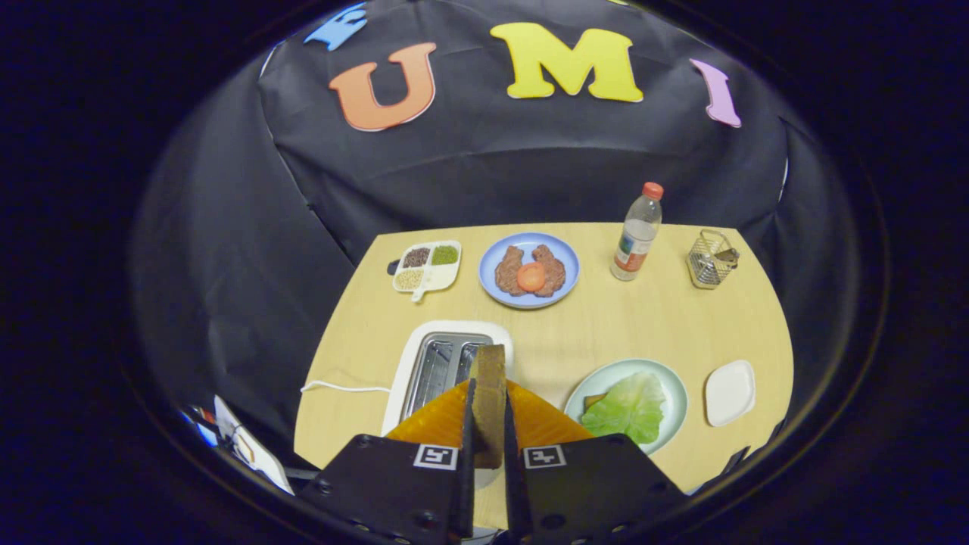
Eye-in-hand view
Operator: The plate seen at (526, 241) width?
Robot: around 20.4 cm
